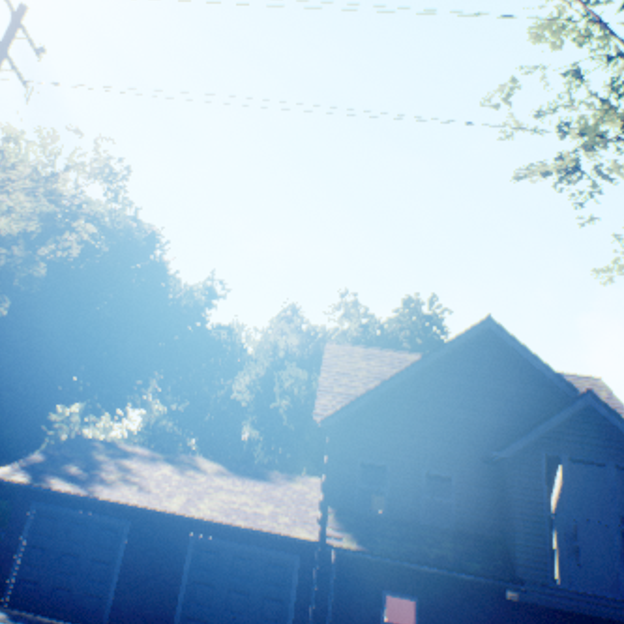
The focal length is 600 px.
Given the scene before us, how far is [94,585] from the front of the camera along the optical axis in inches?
776

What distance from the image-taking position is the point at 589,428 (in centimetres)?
2010

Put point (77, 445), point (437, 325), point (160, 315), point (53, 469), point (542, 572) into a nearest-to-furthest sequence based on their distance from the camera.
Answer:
point (542, 572), point (53, 469), point (77, 445), point (160, 315), point (437, 325)

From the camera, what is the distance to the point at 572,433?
65.8 ft

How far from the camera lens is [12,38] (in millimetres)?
10764

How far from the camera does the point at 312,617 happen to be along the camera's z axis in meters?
19.4

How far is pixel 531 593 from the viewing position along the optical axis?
1868cm

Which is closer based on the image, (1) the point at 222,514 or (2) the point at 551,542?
(1) the point at 222,514

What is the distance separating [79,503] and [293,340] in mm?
41310

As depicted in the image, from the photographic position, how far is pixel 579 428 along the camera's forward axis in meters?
20.1

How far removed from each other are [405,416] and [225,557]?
7249 mm

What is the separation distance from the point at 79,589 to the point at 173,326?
3275cm

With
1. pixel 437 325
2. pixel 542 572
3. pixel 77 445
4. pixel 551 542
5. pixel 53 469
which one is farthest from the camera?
pixel 437 325

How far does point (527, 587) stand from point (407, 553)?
3187 millimetres

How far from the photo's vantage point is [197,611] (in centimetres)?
1953

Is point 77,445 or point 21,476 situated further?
point 77,445

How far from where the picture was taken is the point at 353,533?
19464 millimetres

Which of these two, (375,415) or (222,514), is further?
(375,415)

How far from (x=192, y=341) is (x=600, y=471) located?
3551cm

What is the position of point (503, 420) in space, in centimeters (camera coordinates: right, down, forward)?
(601, 329, 2132)

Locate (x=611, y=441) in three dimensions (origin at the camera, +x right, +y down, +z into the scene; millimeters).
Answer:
(8689, 3575, 19992)

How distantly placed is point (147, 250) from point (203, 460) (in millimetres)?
27556

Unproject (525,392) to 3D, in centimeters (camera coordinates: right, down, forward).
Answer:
(686, 242, 2162)
